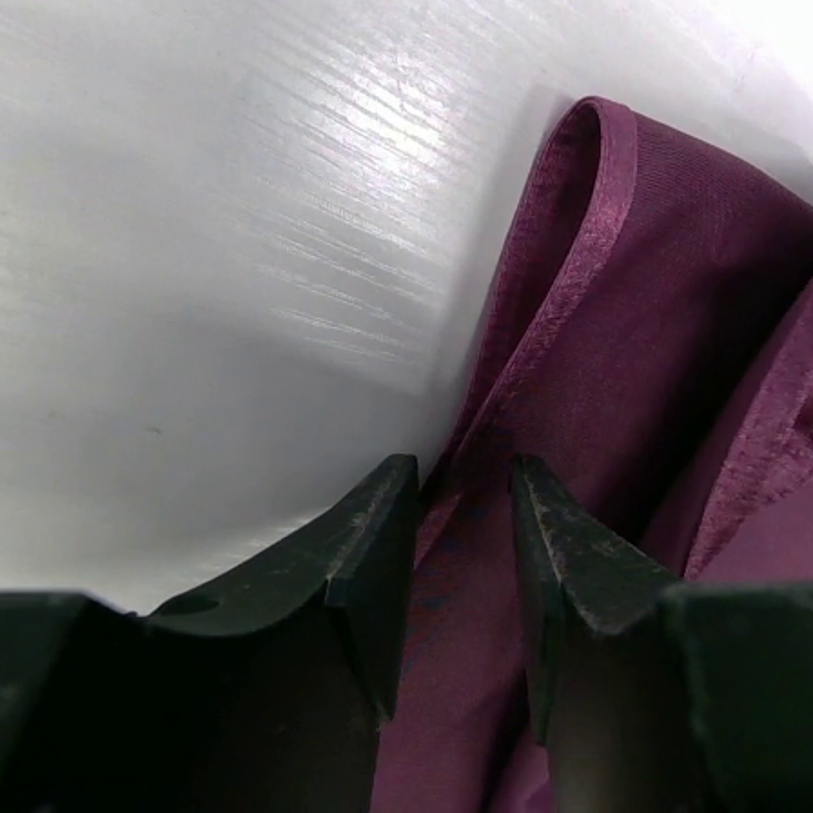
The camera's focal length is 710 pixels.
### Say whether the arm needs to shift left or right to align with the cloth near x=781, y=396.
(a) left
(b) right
(b)

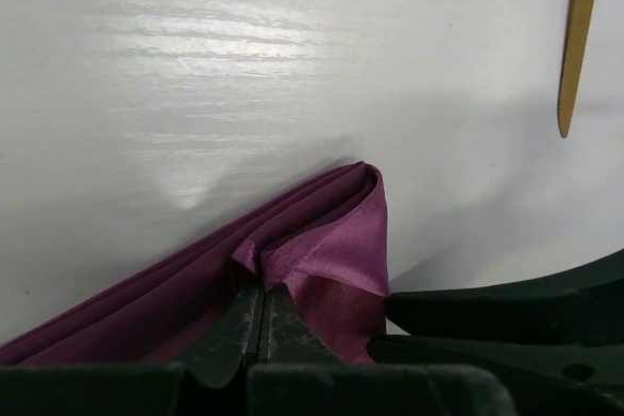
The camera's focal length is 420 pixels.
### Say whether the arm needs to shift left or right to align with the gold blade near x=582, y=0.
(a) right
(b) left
(a)

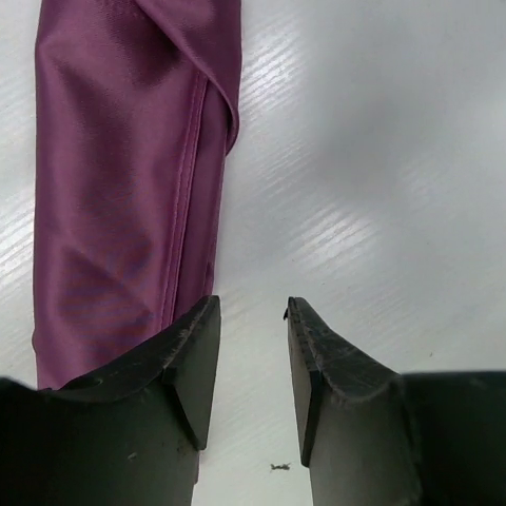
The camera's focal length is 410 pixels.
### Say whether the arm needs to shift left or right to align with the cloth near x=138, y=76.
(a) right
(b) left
(b)

